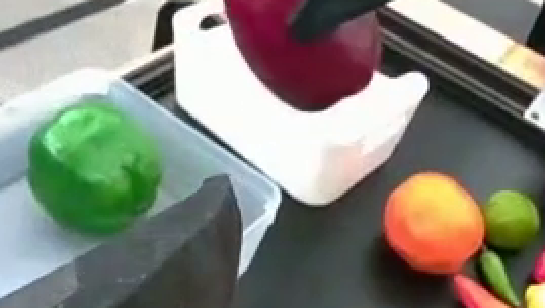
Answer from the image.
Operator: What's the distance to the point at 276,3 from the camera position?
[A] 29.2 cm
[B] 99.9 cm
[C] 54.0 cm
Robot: A
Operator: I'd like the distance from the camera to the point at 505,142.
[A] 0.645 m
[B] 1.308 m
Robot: A
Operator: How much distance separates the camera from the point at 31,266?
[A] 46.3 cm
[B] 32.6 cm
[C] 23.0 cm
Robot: A
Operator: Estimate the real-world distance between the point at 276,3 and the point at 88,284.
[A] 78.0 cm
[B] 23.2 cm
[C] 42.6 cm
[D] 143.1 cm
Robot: B
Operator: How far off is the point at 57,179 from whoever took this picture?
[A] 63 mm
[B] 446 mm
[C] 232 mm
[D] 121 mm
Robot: B
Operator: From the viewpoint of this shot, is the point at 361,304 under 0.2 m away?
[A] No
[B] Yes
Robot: A
